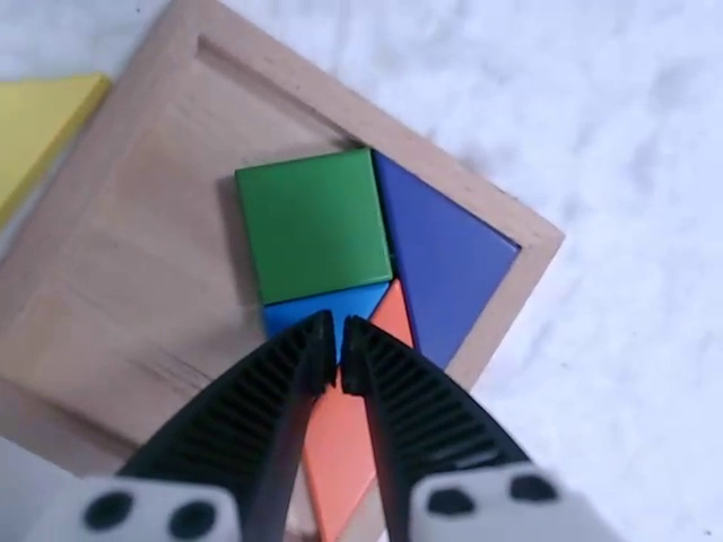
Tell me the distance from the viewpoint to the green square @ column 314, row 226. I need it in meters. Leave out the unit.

0.132

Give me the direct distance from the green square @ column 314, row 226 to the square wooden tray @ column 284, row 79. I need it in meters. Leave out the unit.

0.039

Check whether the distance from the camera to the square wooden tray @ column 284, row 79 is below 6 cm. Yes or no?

No.

